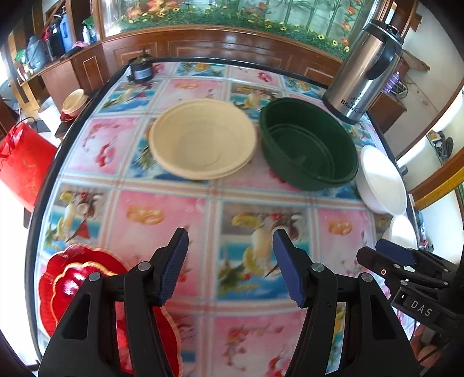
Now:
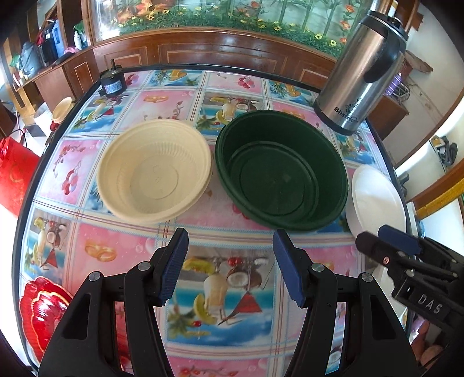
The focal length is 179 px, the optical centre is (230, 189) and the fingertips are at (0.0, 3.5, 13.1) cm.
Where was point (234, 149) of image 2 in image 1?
[268, 127]
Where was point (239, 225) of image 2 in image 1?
[276, 187]
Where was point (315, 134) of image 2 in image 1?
[331, 120]
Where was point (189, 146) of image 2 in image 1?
[231, 123]
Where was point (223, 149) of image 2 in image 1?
[266, 123]
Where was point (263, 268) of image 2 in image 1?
[298, 222]
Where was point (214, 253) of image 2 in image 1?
[258, 209]
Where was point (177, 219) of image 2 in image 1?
[224, 181]
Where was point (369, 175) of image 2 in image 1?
[373, 154]
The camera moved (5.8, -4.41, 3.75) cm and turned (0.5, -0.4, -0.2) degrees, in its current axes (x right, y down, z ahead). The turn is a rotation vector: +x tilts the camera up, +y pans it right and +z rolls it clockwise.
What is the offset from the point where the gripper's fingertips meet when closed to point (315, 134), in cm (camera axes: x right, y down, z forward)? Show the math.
Match in image 1: (331, 120)
Lens distortion: too large to triangulate
Estimated depth ~ 23.3 cm
Right of the camera ~ 12.5 cm
Down from the camera ~ -8.2 cm
Offset = (right, down, depth) - fingertips = (12.5, -8.2, 23.3) - (0.0, 3.5, 13.1) = (12.5, -11.7, 10.2) cm
Between the fingers? no
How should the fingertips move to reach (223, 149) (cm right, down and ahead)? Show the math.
Match in image 1: (266, 123)
Lens distortion: too large to triangulate
Estimated depth ~ 18.9 cm
Right of the camera = (x - centre x) * depth / focal length = (223 - 230) * 18.9 / 179 = -0.7 cm
Down from the camera = (y - centre y) * depth / focal length = (149 - 189) * 18.9 / 179 = -4.2 cm
Offset = (right, down, depth) - fingertips = (-0.7, -4.2, 18.9) - (0.0, 3.5, 13.1) = (-0.7, -7.7, 5.8) cm
Between the fingers? no
